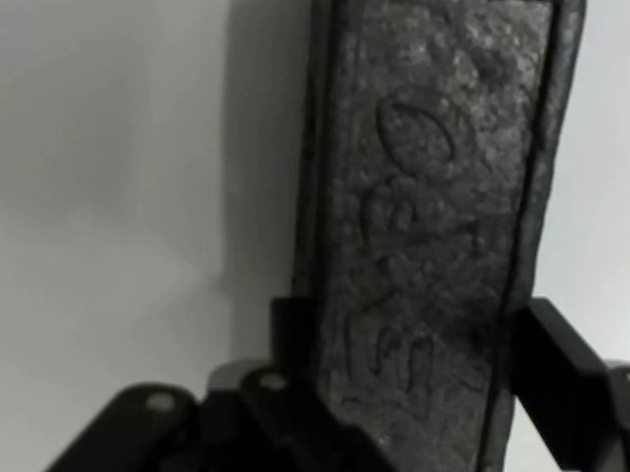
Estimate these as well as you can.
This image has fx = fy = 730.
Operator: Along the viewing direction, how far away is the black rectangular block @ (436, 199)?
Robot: Approximately 0.147 metres
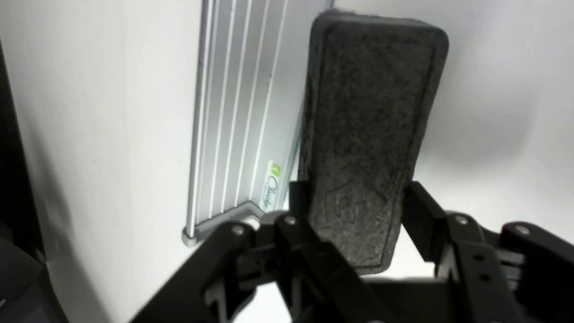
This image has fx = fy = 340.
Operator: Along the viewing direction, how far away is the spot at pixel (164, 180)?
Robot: Approximately 0.435 metres
